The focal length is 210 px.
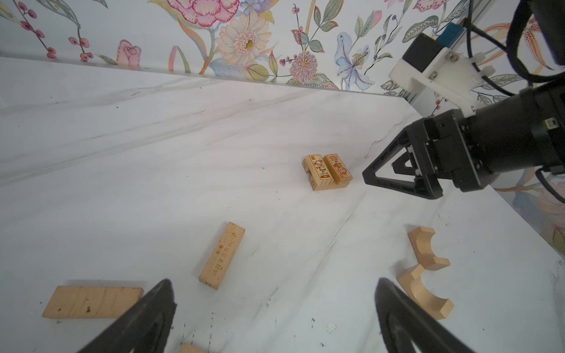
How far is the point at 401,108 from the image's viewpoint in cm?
71.0

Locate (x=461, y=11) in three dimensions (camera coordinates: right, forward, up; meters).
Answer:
(0.536, 0.630, 0.463)

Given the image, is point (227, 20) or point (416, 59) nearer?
point (416, 59)

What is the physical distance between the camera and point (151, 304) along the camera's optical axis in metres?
0.078

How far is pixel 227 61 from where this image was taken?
542 millimetres

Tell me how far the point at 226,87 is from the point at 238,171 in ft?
0.823

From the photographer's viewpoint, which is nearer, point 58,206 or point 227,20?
point 58,206

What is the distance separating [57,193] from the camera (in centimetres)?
25.8

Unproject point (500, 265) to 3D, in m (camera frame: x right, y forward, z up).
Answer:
(0.409, 0.405, -0.157)

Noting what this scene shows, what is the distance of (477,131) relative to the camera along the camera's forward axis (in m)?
0.182

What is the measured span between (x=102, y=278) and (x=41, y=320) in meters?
0.050

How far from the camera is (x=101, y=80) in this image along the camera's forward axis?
1.312 ft

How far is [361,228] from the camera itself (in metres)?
0.364

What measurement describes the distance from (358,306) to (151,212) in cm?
30.7

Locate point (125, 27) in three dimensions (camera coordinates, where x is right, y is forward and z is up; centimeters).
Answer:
(-33.9, 42.8, 30.0)

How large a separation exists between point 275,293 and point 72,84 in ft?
1.644

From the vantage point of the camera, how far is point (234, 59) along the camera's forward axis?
546 millimetres

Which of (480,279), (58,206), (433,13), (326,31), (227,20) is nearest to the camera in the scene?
(58,206)

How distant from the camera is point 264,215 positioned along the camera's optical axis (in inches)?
12.82

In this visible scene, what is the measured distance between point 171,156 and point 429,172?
1.161 ft

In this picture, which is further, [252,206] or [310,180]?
[310,180]

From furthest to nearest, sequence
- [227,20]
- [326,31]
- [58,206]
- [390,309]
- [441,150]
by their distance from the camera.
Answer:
[326,31] > [227,20] > [58,206] > [441,150] > [390,309]
